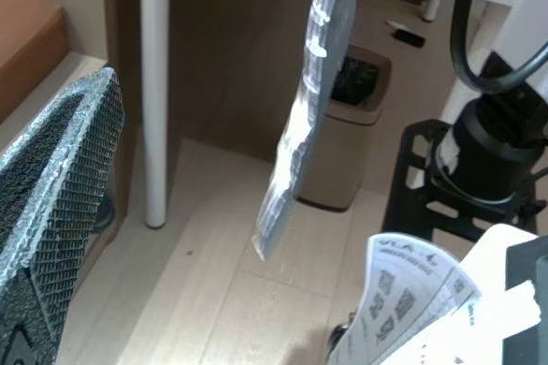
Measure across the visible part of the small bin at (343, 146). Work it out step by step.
True span: about 35.5 cm
Edges: (323, 208), (374, 53)
Span in pixels = sqrt((374 - 323)^2 + (208 - 53)^2) = 163 px
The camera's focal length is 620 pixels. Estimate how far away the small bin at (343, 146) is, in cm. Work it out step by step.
Distance = focal length * true span / span in pixels = 620 * 35.5 / 163 = 135.0 cm
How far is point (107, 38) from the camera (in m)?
0.915
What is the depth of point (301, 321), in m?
1.149
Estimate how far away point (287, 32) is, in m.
1.828
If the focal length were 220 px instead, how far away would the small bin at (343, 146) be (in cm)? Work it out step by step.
Distance = focal length * true span / span in pixels = 220 * 35.5 / 163 = 47.9 cm
